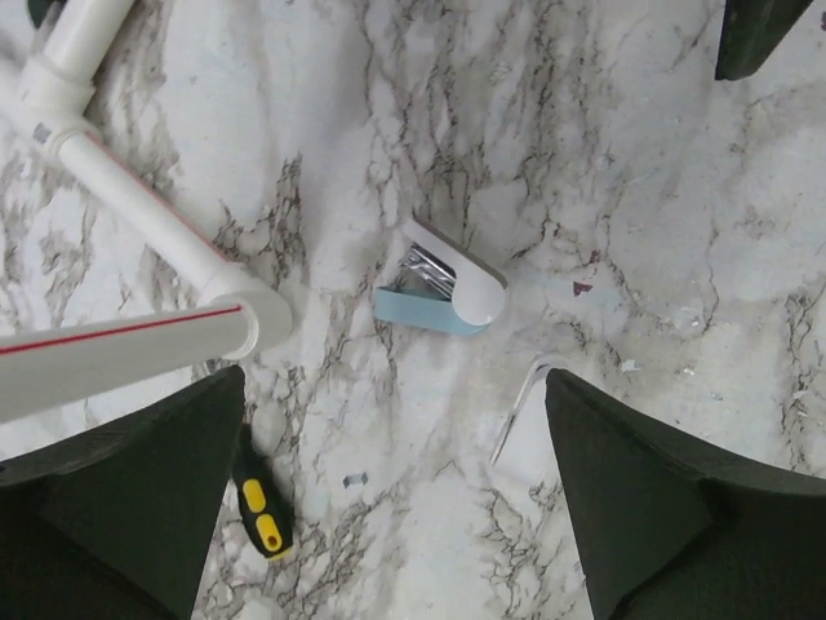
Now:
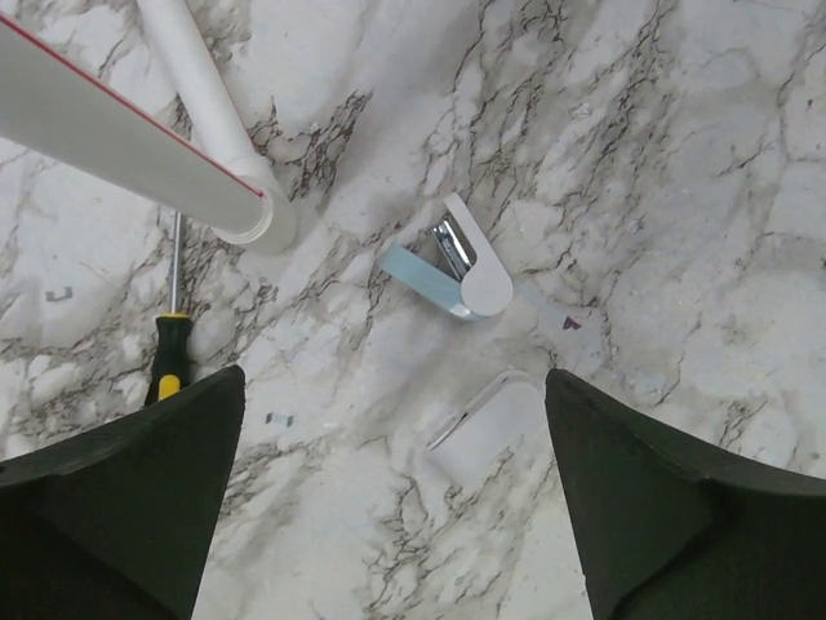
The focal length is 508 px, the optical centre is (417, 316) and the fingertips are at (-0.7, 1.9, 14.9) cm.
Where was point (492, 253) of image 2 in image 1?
[468, 262]
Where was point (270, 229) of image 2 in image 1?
[262, 330]
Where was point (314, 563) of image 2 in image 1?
[441, 591]
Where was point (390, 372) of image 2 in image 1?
[431, 402]
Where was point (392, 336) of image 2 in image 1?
[419, 368]
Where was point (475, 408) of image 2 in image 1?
[519, 407]
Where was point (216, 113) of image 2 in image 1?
[180, 244]
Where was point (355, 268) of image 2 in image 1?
[358, 321]
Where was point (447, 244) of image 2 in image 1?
[425, 268]
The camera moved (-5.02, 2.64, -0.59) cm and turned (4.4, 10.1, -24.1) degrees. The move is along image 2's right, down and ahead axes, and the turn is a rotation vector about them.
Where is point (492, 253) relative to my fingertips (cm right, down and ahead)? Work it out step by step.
Same point in image 1: (468, 262)
Lens distortion: small
Corrected for the turn = (468, 262) rotated by (-4.4, -10.1, 24.1) degrees = (390, 307)
Parallax in x = 390 − 492 = -102 px
Pixels from centre = 390 − 417 = -27 px
Depth = (focal length × move right − pixels from centre × move ahead) / parallax = (508 × (-5.02) − (-27) × (-0.59)) / (-102) = (-2550.16 − 15.93) / (-102) = -2566.09 / (-102) = 25.2 cm
Right of the camera = (x − centre x) × depth / focal length = (492 − 417) × 25.2 / 508 = 3.7 cm
Down from the camera = (y − centre y) × depth / focal length = (253 − 316) × 25.2 / 508 = -3.1 cm
From the fingertips = (right, down, depth) − fingertips = (3.7, -3.1, 25.2) − (-0.7, 1.9, 14.9) = (4.4, -5.0, 10.3) cm
Is that point where the fingertips would close? no
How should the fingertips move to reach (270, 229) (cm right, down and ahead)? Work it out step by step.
Same point in image 1: (262, 330)
Lens distortion: small
Corrected for the turn = (262, 330) rotated by (-4.4, -10.1, 24.1) degrees = (160, 282)
Parallax in x = 160 − 270 = -110 px
Pixels from centre = 160 − 417 = -257 px
Depth = (focal length × move right − pixels from centre × move ahead) / parallax = (508 × (-5.02) − (-257) × (-0.59)) / (-110) = (-2550.16 − 151.63) / (-110) = -2701.79 / (-110) = 24.6 cm
Right of the camera = (x − centre x) × depth / focal length = (270 − 417) × 24.6 / 508 = -7.1 cm
Down from the camera = (y − centre y) × depth / focal length = (229 − 316) × 24.6 / 508 = -4.2 cm
From the fingertips = (right, down, depth) − fingertips = (-7.1, -4.2, 24.6) − (-0.7, 1.9, 14.9) = (-6.4, -6.1, 9.7) cm
Is that point where the fingertips would close? no
